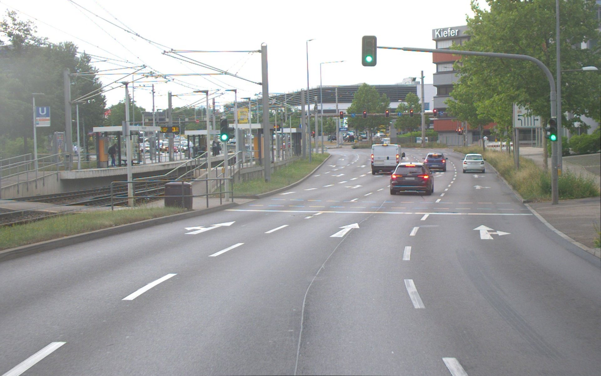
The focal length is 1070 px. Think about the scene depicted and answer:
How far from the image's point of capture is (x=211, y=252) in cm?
1890

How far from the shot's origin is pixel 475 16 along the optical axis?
4806cm

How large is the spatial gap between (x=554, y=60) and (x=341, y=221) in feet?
66.7

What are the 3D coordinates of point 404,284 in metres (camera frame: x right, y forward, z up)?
(1.39, 14.16, -1.32)

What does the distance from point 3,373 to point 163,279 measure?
274 inches

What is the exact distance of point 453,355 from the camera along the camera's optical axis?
8.95 meters

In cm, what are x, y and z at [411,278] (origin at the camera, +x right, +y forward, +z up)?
(159, 1511, -131)

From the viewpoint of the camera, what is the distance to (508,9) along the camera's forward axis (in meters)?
50.0

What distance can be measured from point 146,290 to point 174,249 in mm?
6210

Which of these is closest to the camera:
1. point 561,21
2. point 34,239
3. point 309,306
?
point 309,306

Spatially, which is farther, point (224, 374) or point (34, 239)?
point (34, 239)

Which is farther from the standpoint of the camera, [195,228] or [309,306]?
[195,228]

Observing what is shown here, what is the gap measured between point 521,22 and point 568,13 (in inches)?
84.2

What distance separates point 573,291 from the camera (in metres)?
13.7

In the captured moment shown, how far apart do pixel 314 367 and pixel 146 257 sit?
9.89 meters

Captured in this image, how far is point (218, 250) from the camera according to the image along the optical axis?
1947 centimetres

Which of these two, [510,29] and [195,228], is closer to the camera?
[195,228]

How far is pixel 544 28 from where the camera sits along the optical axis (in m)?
45.9

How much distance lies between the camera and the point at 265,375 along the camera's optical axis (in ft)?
26.4

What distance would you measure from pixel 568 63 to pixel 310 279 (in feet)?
109

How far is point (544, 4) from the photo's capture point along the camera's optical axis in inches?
1808

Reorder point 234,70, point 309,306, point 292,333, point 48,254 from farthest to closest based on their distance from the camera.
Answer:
point 234,70 → point 48,254 → point 309,306 → point 292,333

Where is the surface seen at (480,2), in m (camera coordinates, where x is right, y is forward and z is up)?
(8.07, 47.53, 7.98)
